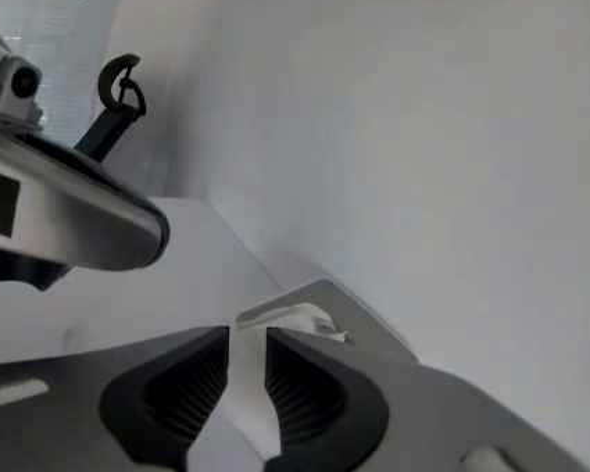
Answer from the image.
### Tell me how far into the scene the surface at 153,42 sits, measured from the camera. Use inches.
25.5 inches

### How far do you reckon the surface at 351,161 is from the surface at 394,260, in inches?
4.3 inches

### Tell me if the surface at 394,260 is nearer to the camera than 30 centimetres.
Yes

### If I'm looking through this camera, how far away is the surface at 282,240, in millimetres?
294 millimetres

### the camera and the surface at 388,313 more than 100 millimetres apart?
Yes

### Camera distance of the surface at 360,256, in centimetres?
22.1 centimetres

